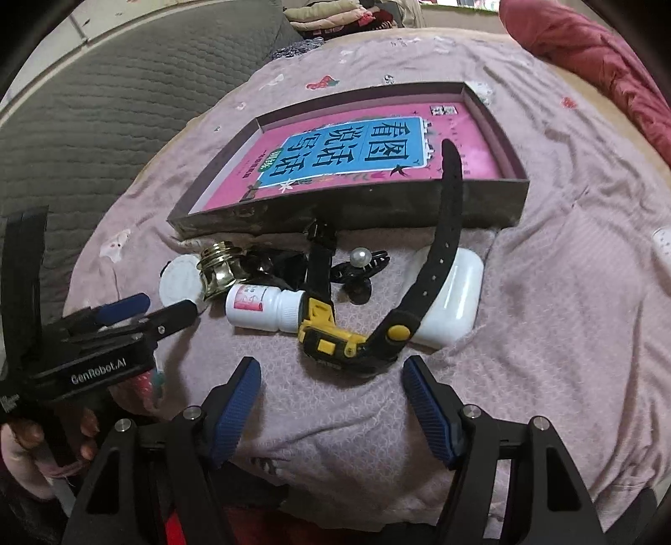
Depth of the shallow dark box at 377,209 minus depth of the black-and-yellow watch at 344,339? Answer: approx. 4.5 centimetres
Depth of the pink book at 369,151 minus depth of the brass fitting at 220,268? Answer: approx. 4.8 centimetres
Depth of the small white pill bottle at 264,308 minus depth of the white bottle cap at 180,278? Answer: approx. -3.8 centimetres
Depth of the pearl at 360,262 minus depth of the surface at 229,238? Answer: approx. -5.6 centimetres
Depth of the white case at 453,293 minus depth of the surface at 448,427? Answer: approx. 5.0 centimetres
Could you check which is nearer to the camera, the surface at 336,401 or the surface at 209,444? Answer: the surface at 209,444
